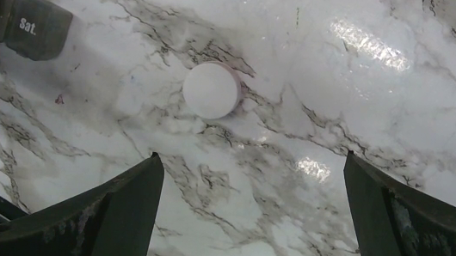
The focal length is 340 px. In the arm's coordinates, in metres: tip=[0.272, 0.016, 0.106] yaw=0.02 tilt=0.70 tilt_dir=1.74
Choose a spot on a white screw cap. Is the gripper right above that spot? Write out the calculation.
White screw cap: pixel (211, 89)
Spot straight below the gripper: (274, 124)
Error right in the image: about -0.042 m
Error up in the image: about 0.026 m
Image right, in the arm's axes = (cos(yaw), sin(yaw)) = (cos(0.02), sin(0.02)) = (1.000, 0.020)
Image up, in the arm's axes = (-sin(yaw), cos(yaw)) = (-0.020, 1.000)
Move = error right * image right + error up * image up = -0.042 * (1.000, 0.020) + 0.026 * (-0.020, 1.000) = (-0.043, 0.025) m
New position = tip + move = (0.272, 0.016) + (-0.043, 0.025) = (0.229, 0.041) m
Distance to move = sqrt((-0.043)^2 + 0.025^2) = 0.050 m
Lined up (within 0.02 m)? 0.050 >= 0.02, so no
